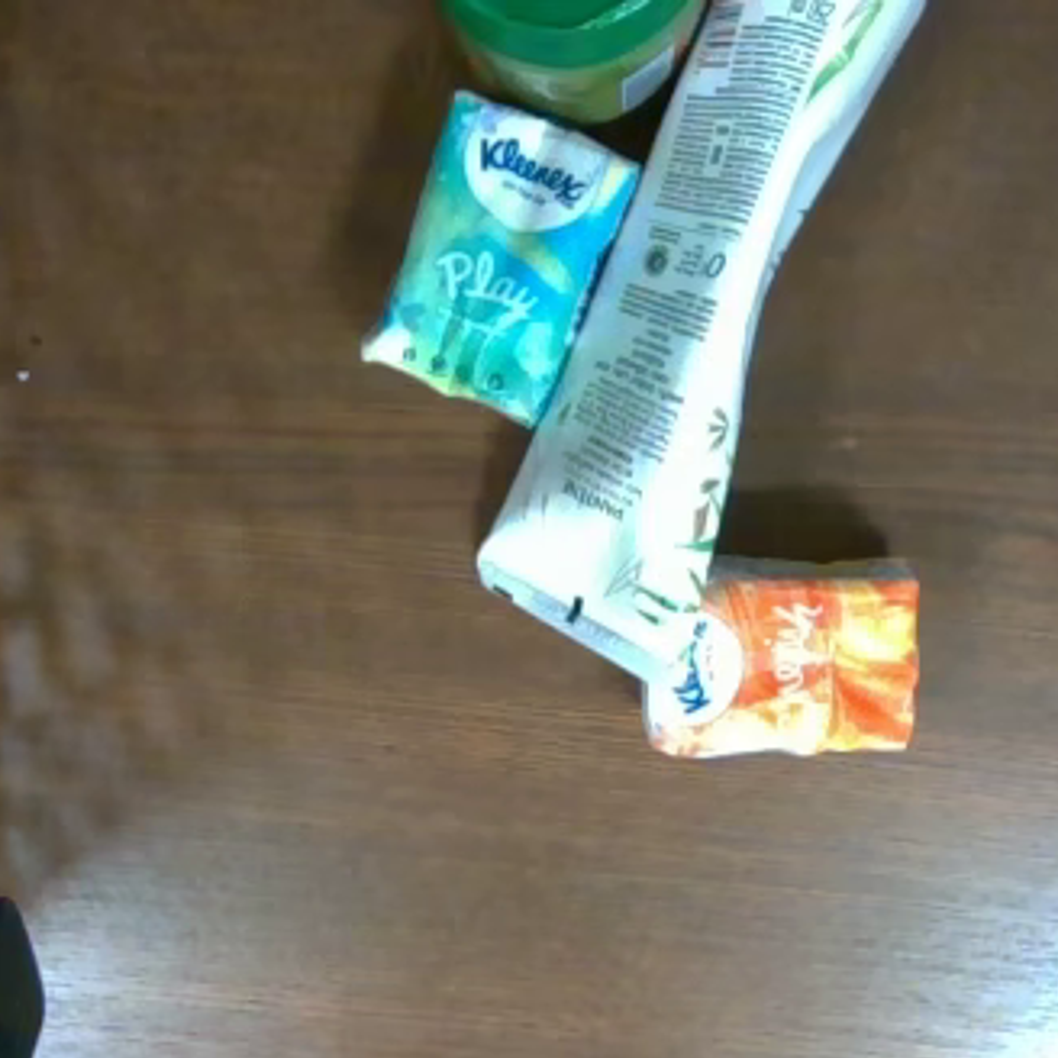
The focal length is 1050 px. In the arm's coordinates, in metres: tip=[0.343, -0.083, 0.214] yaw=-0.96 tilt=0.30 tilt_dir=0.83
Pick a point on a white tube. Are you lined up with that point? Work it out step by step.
White tube: pixel (598, 549)
Where the gripper would land: (606, 597)
Error right in the image ~ -0.002 m
Error up in the image ~ 0.013 m
Image right, in the arm's axes = (cos(yaw), sin(yaw)) = (cos(-0.96), sin(-0.96)) = (0.574, -0.819)
Image up, in the arm's axes = (-sin(yaw), cos(yaw)) = (0.819, 0.574)
Move = error right * image right + error up * image up = -0.002 * (0.574, -0.819) + 0.013 * (0.819, 0.574) = (0.009, 0.009) m
Goal = tip + move = (0.343, -0.083) + (0.009, 0.009) = (0.352, -0.074) m
Length of the move = sqrt(0.009**2 + 0.009**2) = 0.013 m
Lined up (within 0.02 m)? 0.013 < 0.02, so yes
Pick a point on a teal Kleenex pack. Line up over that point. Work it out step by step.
Teal Kleenex pack: pixel (527, 195)
Where the gripper would land: (606, 597)
Error right in the image ~ -0.021 m
Error up in the image ~ 0.104 m
Image right, in the arm's axes = (cos(yaw), sin(yaw)) = (cos(-0.96), sin(-0.96)) = (0.574, -0.819)
Image up, in the arm's axes = (-sin(yaw), cos(yaw)) = (0.819, 0.574)
Move = error right * image right + error up * image up = -0.021 * (0.574, -0.819) + 0.104 * (0.819, 0.574) = (0.073, 0.077) m
Goal = tip + move = (0.343, -0.083) + (0.073, 0.077) = (0.416, -0.006) m
Length of the move = sqrt(0.073**2 + 0.077**2) = 0.106 m
Lined up before moving (within 0.02 m)? 0.106 >= 0.02, so no
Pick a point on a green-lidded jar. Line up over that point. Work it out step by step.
Green-lidded jar: pixel (582, 53)
Where the gripper would land: (606, 597)
Error right in the image ~ -0.005 m
Error up in the image ~ 0.125 m
Image right, in the arm's axes = (cos(yaw), sin(yaw)) = (cos(-0.96), sin(-0.96)) = (0.574, -0.819)
Image up, in the arm's axes = (-sin(yaw), cos(yaw)) = (0.819, 0.574)
Move = error right * image right + error up * image up = -0.005 * (0.574, -0.819) + 0.125 * (0.819, 0.574) = (0.100, 0.076) m
Goal = tip + move = (0.343, -0.083) + (0.100, 0.076) = (0.443, -0.007) m
Length of the move = sqrt(0.100**2 + 0.076**2) = 0.126 m
Lined up before moving (within 0.02 m)? 0.126 >= 0.02, so no
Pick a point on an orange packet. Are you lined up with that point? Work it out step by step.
Orange packet: pixel (791, 682)
Where the gripper would land: (606, 597)
Error right in the image ~ 0.052 m
Error up in the image ~ -0.025 m
Image right, in the arm's axes = (cos(yaw), sin(yaw)) = (cos(-0.96), sin(-0.96)) = (0.574, -0.819)
Image up, in the arm's axes = (-sin(yaw), cos(yaw)) = (0.819, 0.574)
Move = error right * image right + error up * image up = 0.052 * (0.574, -0.819) + (-0.025) * (0.819, 0.574) = (0.009, -0.057) m
Goal = tip + move = (0.343, -0.083) + (0.009, -0.057) = (0.352, -0.140) m
Length of the move = sqrt(0.009**2 + (-0.057)**2) = 0.058 m
Lined up (within 0.02 m)? 0.058 >= 0.02, so no
